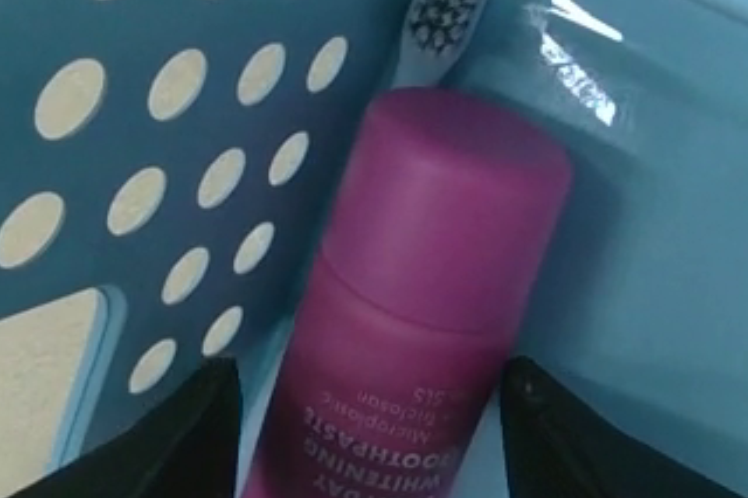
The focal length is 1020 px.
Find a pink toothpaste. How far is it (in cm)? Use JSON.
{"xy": [454, 178], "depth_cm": 12.3}
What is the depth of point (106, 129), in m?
0.102
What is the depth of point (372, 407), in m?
0.131
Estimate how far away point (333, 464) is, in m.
0.135
